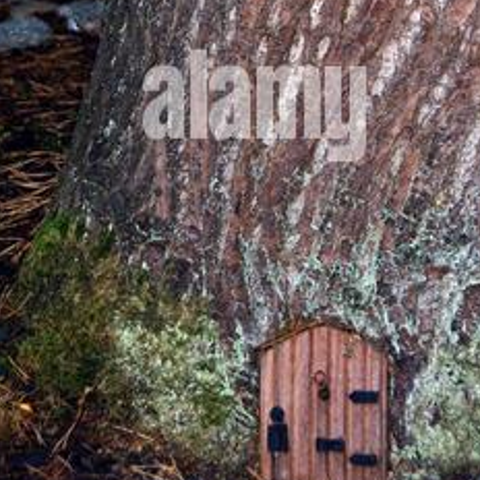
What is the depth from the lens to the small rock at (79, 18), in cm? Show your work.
Opposite edges: (58, 12), (104, 12)
Real size across the view ≈ 12.1 cm
Apparent size = 104 - 58 = 46 px
Focal length ≈ 1610 px
Distance = focal length · real size / apparent size = 1610 · 12.1 / 46 = 423.5 cm
